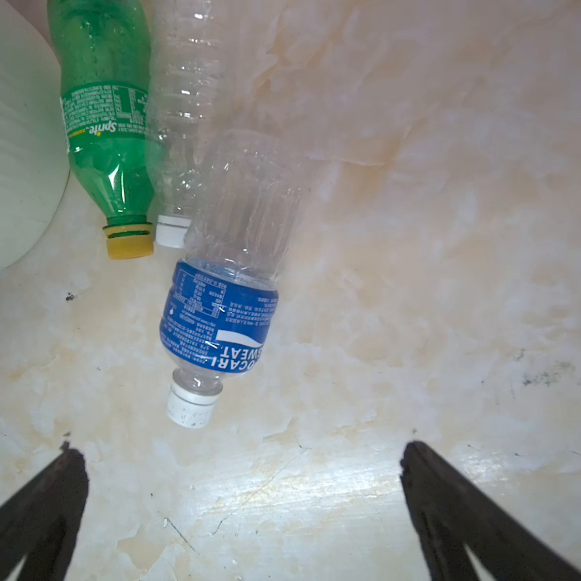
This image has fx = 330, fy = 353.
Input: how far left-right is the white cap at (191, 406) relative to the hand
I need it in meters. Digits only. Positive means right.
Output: -0.029
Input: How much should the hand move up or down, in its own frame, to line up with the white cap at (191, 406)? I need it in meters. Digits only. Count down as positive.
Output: 0.063
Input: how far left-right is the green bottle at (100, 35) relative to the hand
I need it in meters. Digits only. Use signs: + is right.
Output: -0.083
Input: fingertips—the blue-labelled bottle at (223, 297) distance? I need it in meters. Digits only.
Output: 0.086
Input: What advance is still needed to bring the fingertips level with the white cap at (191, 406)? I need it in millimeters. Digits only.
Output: 78
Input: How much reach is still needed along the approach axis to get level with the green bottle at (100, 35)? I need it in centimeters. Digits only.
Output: 17.7
